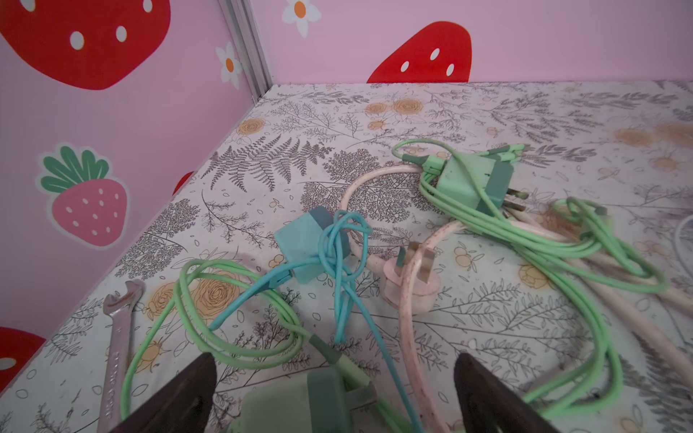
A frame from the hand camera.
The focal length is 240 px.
- the surface at (445, 42) z-depth: 0.35 meters
- farther from viewpoint the surface at (439, 187) vs the surface at (521, 112): the surface at (521, 112)
- the surface at (492, 114) z distance from camera: 0.28 meters
